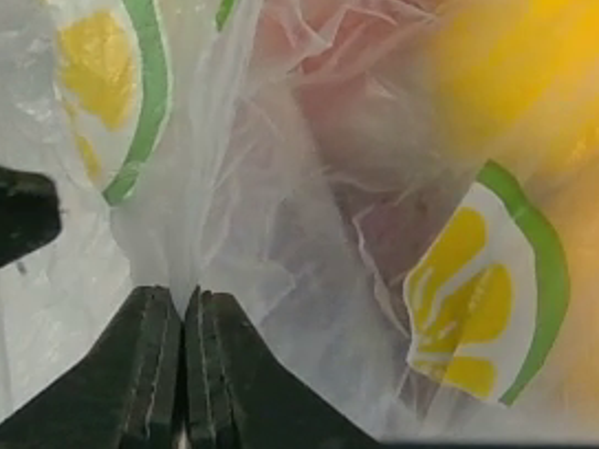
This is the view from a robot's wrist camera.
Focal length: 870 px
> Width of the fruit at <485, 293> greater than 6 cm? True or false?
False
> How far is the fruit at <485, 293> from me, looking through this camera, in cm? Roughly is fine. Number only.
23
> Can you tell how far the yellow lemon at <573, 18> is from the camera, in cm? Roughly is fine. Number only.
24
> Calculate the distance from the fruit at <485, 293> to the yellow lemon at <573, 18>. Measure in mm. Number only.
82
